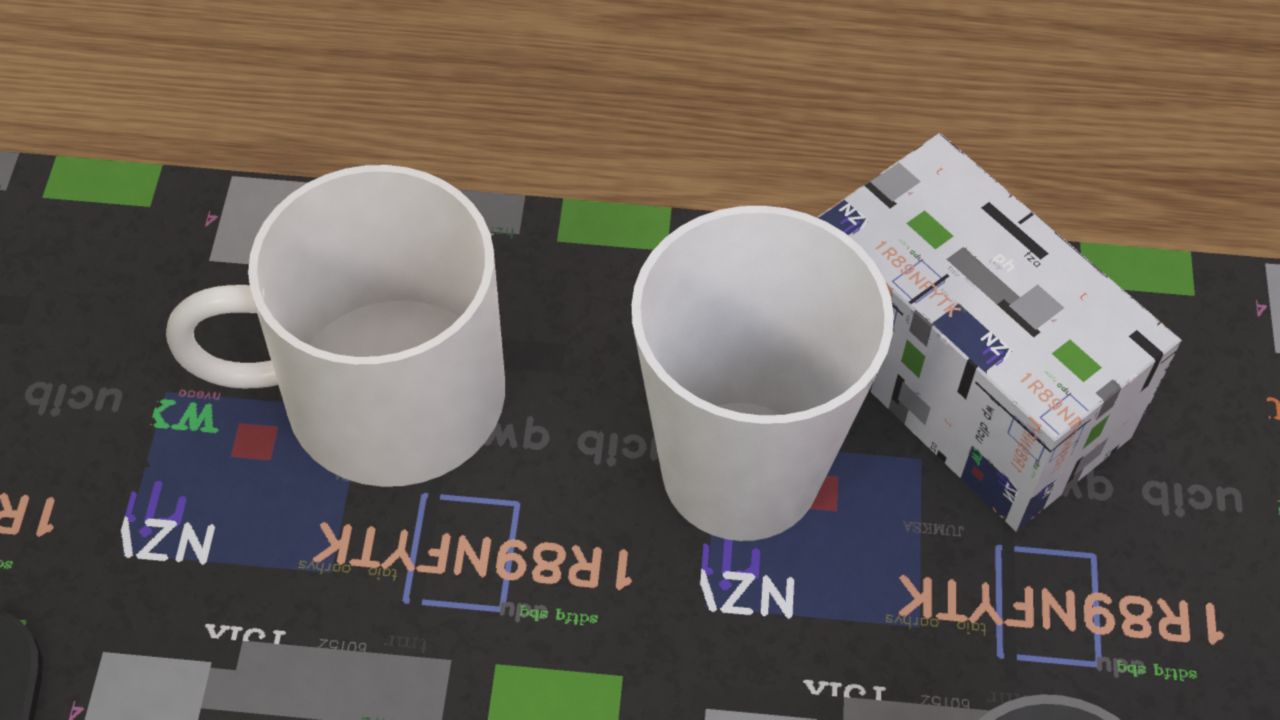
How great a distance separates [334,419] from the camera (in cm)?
66.3

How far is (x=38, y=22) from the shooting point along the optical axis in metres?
2.003

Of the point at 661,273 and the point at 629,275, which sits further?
the point at 629,275

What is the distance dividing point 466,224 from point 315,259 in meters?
0.068

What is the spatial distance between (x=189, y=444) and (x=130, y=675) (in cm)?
9.8

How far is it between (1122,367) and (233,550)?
340 millimetres

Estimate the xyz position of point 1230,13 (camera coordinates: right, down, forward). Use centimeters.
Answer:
(67.2, -39.5, 204.1)

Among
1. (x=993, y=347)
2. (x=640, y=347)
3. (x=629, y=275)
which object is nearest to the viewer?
(x=640, y=347)

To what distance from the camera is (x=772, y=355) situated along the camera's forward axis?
693 millimetres

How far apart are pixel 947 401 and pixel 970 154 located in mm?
1289

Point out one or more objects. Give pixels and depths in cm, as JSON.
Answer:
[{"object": "box", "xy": [1000, 332], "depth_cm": 65.8}, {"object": "mug", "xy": [369, 298], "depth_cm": 73.8}]

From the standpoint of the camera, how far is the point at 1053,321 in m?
0.661

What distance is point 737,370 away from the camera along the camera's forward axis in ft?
2.308

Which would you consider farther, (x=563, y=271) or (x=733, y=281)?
(x=563, y=271)

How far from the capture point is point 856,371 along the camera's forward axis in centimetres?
64.6

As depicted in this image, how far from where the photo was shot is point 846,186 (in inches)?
74.76

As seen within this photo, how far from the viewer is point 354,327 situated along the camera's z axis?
2.414ft

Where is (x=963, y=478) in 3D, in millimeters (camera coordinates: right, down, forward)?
(127, 47, 705)
